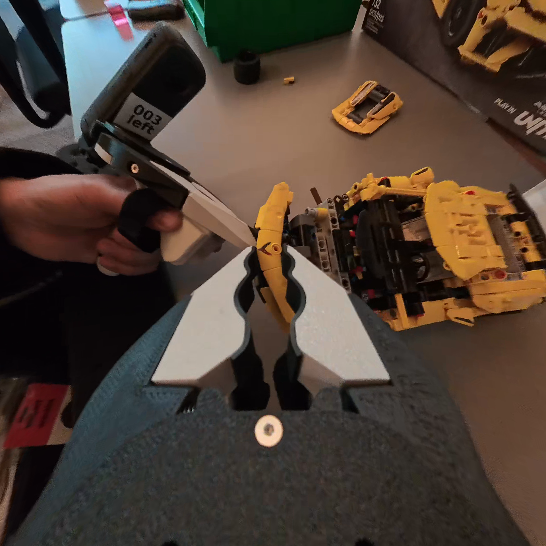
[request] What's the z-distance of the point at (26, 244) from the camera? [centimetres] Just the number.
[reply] 18.5
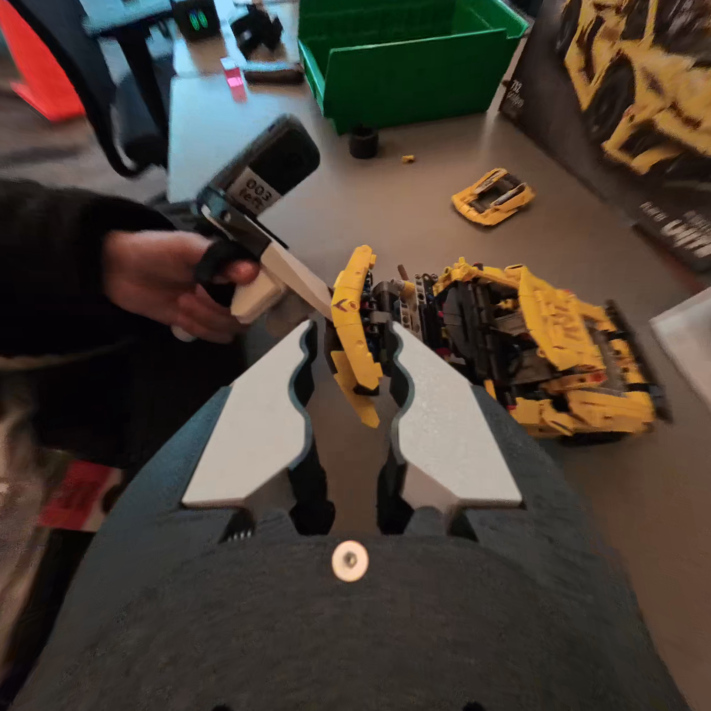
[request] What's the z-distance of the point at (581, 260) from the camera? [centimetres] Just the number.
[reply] 36.0
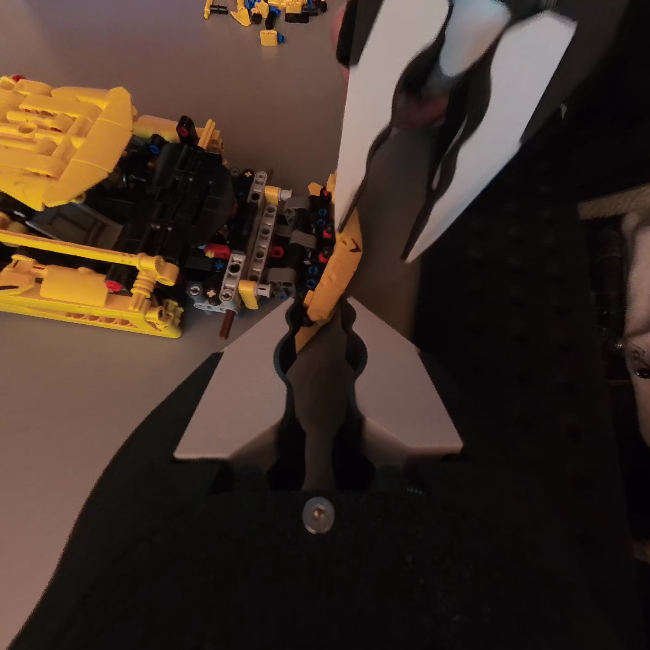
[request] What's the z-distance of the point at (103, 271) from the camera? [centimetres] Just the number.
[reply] 12.7
